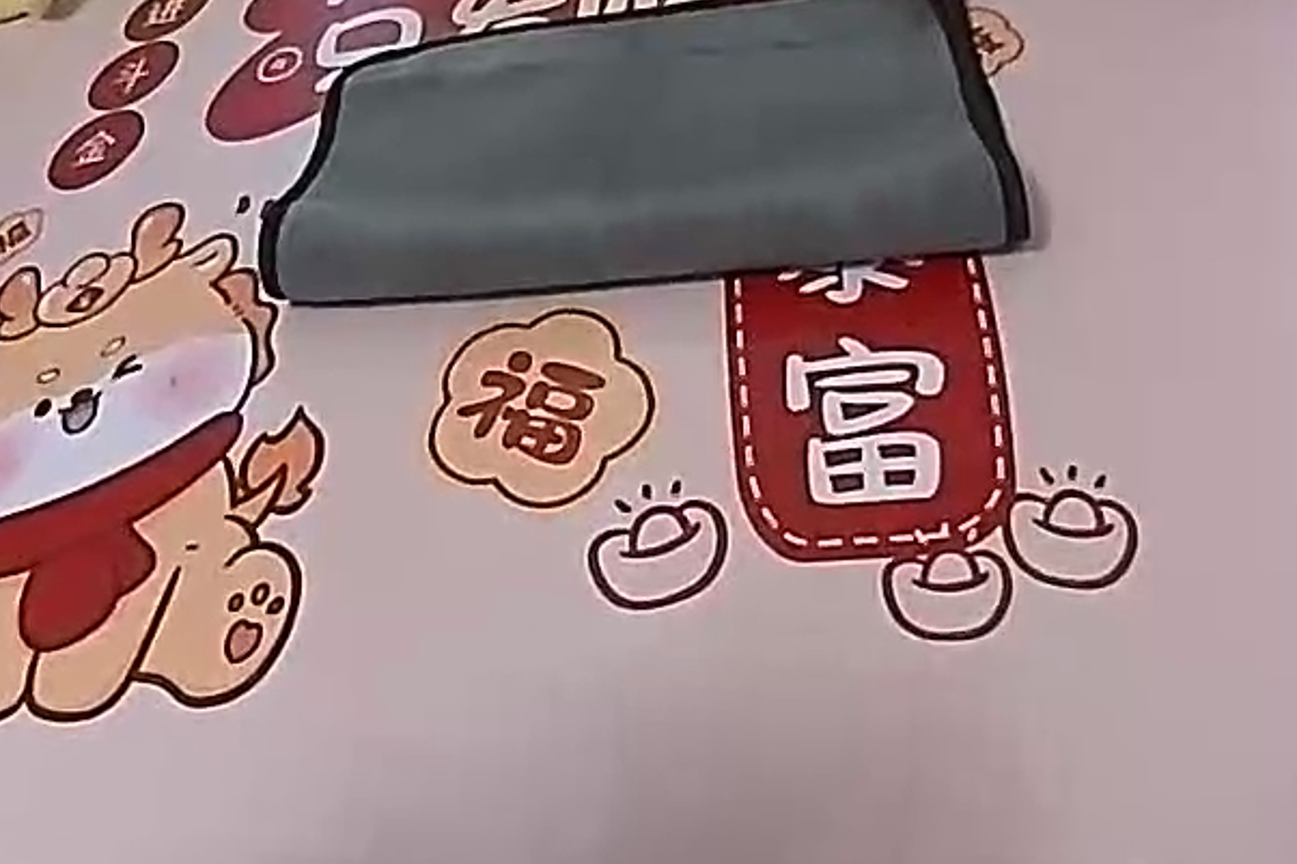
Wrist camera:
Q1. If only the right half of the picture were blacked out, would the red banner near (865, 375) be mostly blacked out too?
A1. yes

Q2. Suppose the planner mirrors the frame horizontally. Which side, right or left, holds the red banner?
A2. left

